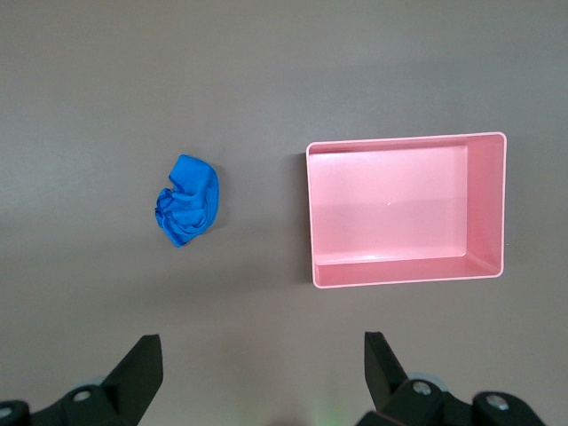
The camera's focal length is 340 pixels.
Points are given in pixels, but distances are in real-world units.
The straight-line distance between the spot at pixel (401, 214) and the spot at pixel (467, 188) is 13.4 cm.
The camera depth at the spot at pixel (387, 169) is 64.6 cm.
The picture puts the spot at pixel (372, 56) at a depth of 62.0 cm.
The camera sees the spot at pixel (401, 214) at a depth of 65.8 cm.
